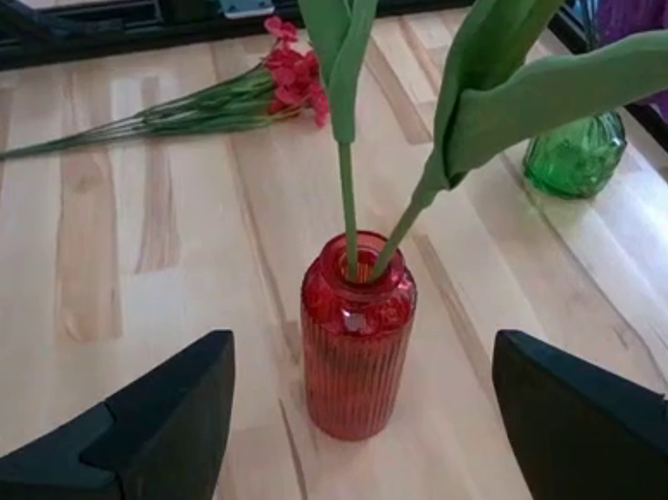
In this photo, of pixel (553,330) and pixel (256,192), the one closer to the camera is pixel (553,330).
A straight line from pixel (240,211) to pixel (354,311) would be 21.1 cm long.
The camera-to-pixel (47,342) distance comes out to 34.9 cm.
